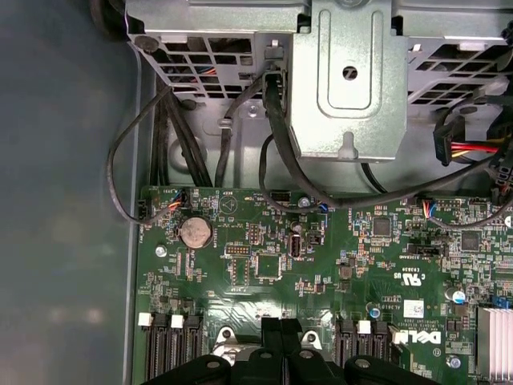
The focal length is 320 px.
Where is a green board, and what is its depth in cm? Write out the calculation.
Location: (362, 261)
Edges: (138, 255), (489, 300)
Apparent size = √((489 − 138)² + (300 − 255)²) = 354 px
Physical size ≈ 23.4 cm
Depth = focal length × physical size / apparent size = 320 × 23.4 / 354 = 21.2 cm
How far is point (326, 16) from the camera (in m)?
0.132
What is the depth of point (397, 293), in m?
0.207
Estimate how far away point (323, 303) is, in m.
0.208
